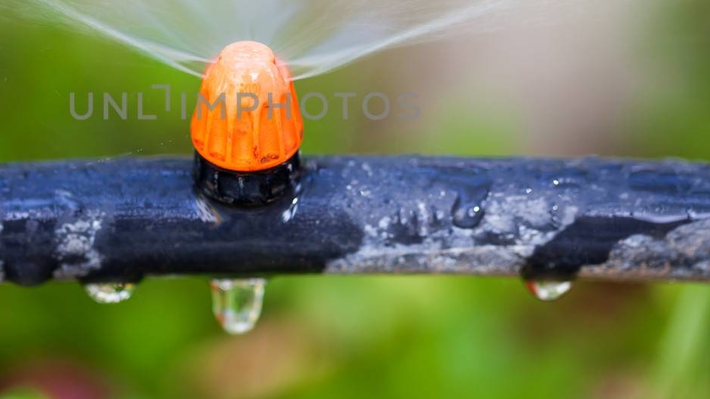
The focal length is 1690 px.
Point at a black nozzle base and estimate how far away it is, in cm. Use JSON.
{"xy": [247, 183], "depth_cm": 21.8}
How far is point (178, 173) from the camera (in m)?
0.223
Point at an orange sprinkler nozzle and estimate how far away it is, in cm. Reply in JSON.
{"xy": [247, 110], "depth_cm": 21.5}
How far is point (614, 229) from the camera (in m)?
0.219
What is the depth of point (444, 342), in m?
0.400
